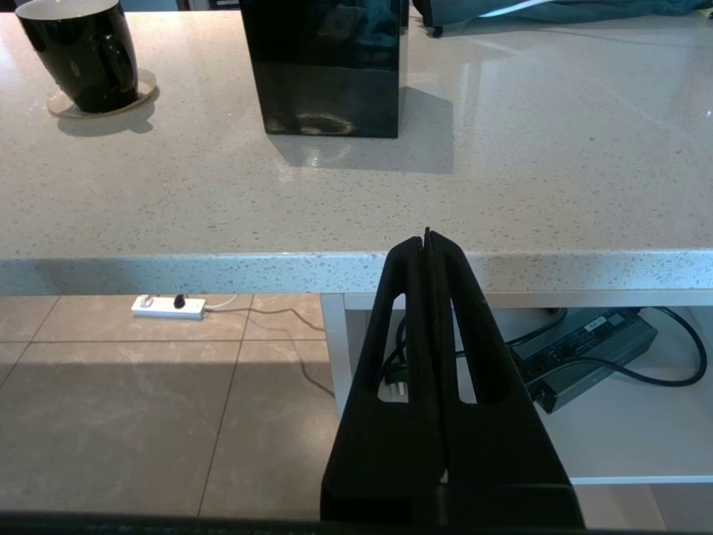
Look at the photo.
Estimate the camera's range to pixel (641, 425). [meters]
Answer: 0.638 m
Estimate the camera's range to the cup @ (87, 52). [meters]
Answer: 0.475 m
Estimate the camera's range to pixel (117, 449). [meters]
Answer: 1.035 m
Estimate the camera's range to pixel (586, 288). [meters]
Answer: 0.343 m
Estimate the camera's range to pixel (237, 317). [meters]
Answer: 1.270 m
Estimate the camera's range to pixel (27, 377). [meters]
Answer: 1.181 m
